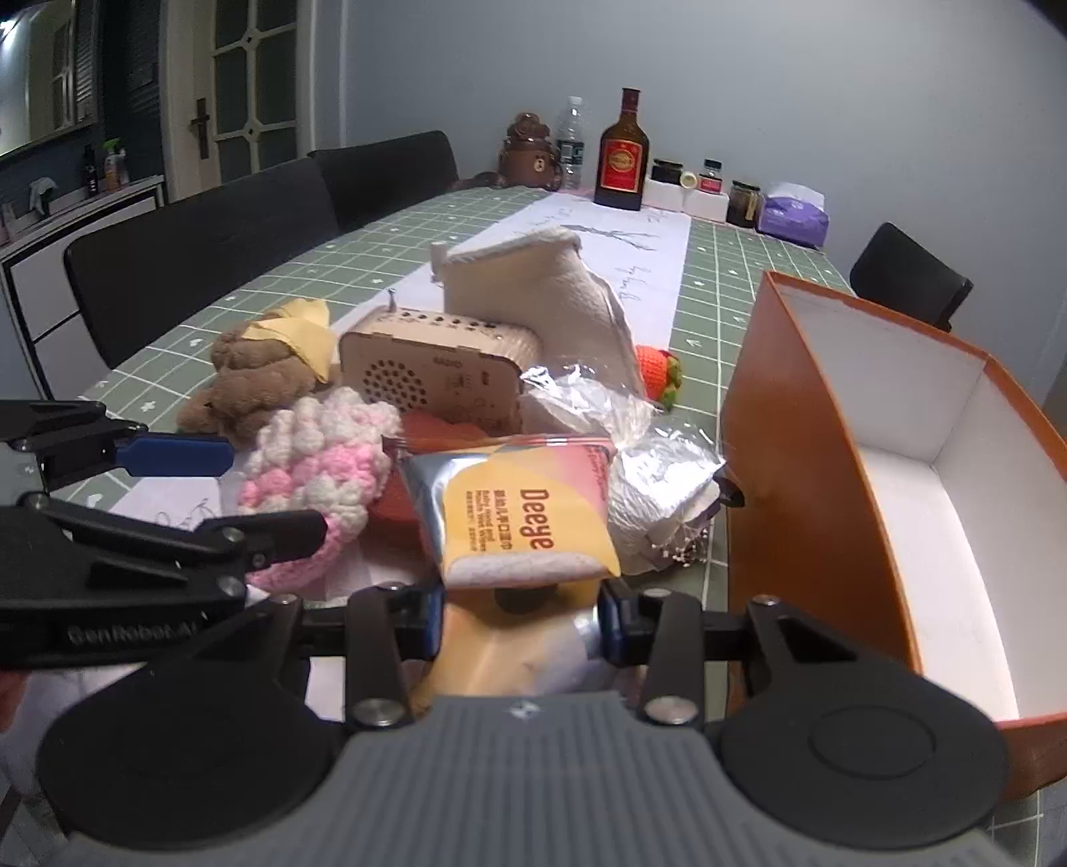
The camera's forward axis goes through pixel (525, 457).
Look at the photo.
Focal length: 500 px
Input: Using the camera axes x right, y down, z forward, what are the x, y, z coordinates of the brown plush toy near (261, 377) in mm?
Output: (-157, -43, 266)
